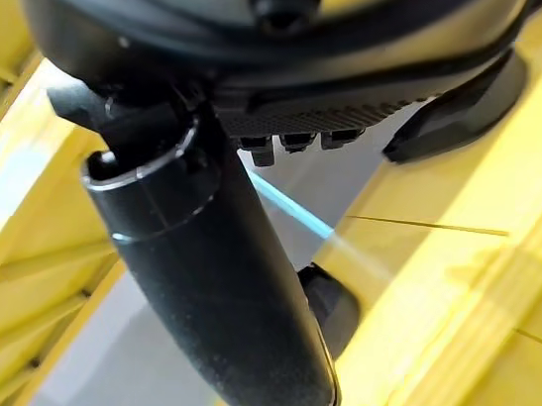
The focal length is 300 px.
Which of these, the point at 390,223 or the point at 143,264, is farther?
the point at 390,223

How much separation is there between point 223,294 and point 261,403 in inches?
1.66

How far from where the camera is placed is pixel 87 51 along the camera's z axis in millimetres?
50

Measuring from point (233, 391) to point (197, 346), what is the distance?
21 millimetres

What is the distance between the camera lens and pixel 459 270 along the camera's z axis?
0.310m

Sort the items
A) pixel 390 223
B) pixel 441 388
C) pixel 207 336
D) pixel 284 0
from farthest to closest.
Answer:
1. pixel 390 223
2. pixel 441 388
3. pixel 207 336
4. pixel 284 0

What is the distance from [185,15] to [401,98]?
0.044m

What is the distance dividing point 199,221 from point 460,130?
50.6 centimetres

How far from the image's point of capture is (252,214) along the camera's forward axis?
0.065m

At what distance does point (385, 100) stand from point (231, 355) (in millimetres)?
68

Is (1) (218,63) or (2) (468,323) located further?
(2) (468,323)

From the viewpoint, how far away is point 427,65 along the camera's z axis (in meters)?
0.055

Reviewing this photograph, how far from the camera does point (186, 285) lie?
0.062m

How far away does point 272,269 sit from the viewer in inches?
2.70

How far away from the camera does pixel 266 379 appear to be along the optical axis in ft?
0.257

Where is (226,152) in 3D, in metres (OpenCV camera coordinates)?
(-0.009, -0.010, 0.060)

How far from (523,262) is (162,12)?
34.8 centimetres

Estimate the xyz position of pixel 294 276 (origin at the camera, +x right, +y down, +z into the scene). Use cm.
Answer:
(0.6, 1.9, 7.7)

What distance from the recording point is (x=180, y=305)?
2.52 inches

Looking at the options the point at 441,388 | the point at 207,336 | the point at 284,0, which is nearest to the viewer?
the point at 284,0

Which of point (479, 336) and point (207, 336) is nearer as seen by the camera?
point (207, 336)

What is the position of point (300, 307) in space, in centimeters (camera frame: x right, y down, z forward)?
(0.8, 2.7, 7.7)

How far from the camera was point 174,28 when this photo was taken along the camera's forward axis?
4.6 cm
